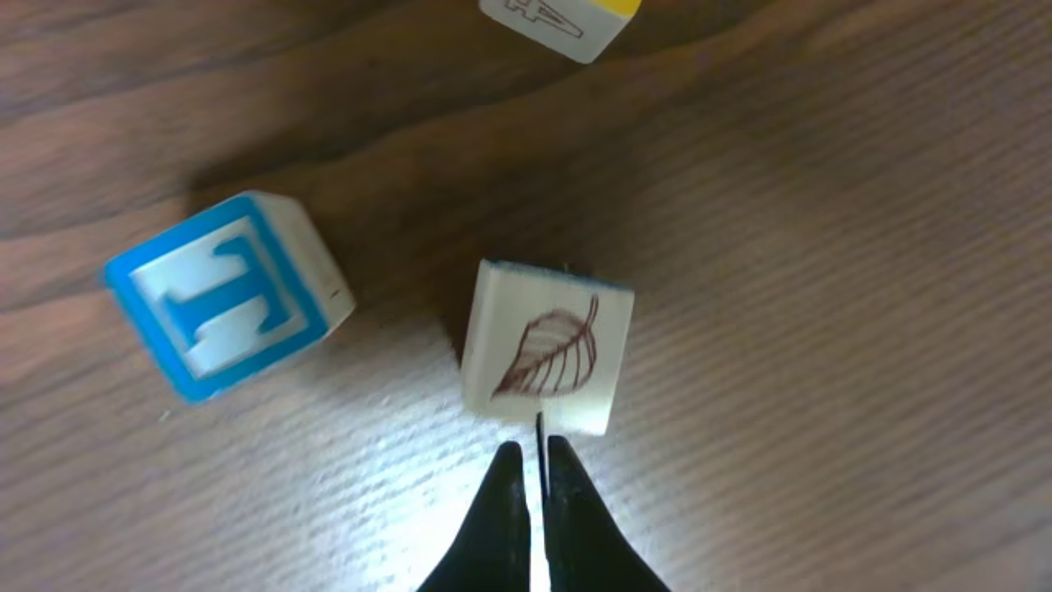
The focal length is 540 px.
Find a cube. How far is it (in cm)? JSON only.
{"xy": [232, 293], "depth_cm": 9.7}
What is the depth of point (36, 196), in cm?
11.7
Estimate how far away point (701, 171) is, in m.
0.14
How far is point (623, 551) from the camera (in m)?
0.06
